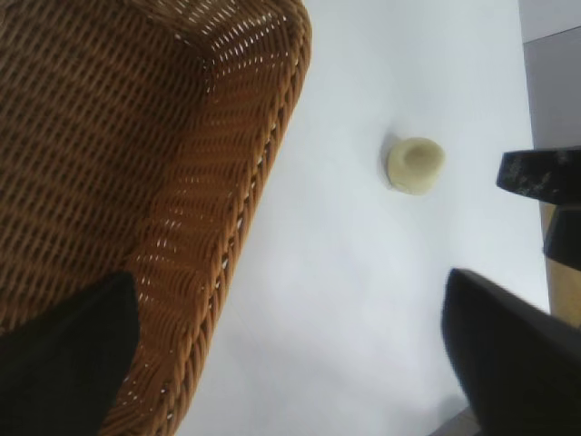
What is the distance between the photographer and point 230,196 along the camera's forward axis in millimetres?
268

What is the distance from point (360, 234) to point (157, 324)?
23.5cm

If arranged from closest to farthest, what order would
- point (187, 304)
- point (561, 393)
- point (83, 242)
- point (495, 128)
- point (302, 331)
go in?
point (561, 393) → point (187, 304) → point (83, 242) → point (302, 331) → point (495, 128)

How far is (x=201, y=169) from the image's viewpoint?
0.304 m

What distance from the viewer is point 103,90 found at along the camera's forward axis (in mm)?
303

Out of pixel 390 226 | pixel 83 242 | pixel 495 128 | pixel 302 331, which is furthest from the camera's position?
pixel 495 128

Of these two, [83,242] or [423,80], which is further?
[423,80]

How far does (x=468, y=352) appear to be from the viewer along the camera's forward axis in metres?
0.110

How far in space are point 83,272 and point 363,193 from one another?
0.262m

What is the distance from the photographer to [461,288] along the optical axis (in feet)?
0.370

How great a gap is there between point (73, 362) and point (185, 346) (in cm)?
15.9

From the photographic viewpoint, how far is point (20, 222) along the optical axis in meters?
0.270

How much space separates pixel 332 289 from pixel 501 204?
1.021 ft

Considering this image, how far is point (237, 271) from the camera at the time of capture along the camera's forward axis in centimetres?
36.2

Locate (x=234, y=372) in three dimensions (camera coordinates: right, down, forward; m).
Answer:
(-0.047, 0.127, 0.359)

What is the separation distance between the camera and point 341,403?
427 mm

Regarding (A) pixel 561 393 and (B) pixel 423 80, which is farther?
(B) pixel 423 80

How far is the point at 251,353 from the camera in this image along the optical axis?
368mm

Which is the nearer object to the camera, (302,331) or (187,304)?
(187,304)

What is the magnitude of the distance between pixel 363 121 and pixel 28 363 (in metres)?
0.413

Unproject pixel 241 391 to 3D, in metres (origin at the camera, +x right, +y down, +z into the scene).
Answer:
(-0.042, 0.142, 0.361)

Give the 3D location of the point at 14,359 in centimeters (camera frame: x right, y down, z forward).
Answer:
(-4.5, 2.5, 7.6)

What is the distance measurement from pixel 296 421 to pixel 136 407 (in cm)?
19.4
